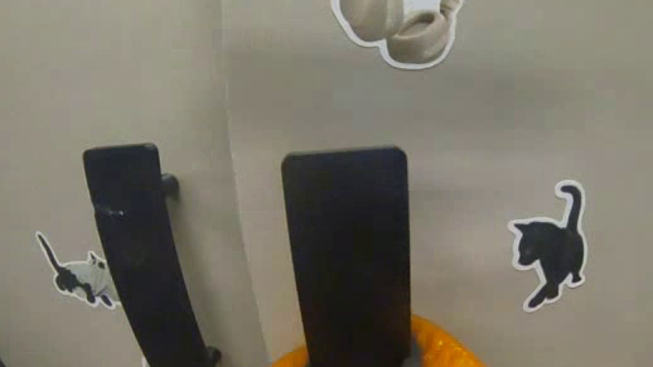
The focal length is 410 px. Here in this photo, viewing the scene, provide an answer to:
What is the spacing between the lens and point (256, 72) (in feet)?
0.43

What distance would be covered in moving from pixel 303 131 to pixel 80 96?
0.12 meters

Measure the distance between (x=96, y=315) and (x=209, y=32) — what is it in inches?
7.60

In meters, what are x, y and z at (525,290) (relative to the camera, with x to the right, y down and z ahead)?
(0.081, 0.051, 0.147)

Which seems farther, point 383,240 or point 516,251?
point 516,251

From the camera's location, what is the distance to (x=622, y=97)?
0.12 m

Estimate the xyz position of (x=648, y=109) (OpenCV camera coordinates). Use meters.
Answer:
(0.132, -0.034, 0.124)

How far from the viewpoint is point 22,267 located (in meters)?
0.20

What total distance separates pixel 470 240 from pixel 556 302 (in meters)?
0.06

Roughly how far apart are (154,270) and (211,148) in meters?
0.06

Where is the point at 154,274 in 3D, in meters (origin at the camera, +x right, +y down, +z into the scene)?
(-0.066, 0.039, 0.140)

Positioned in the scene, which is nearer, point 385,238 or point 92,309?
point 385,238

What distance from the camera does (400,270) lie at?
10.6cm

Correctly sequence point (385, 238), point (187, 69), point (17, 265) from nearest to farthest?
point (385, 238), point (187, 69), point (17, 265)

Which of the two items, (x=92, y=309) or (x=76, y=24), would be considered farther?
(x=92, y=309)

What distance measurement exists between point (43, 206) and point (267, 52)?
0.536 ft

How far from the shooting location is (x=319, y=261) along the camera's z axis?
0.10 meters

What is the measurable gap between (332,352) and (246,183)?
0.07m

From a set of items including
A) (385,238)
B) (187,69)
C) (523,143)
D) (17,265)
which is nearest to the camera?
(385,238)

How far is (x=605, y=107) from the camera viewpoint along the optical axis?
0.13m

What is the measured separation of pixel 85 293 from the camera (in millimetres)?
201

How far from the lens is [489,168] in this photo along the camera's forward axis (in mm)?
135

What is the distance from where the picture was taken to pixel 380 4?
0.403 feet
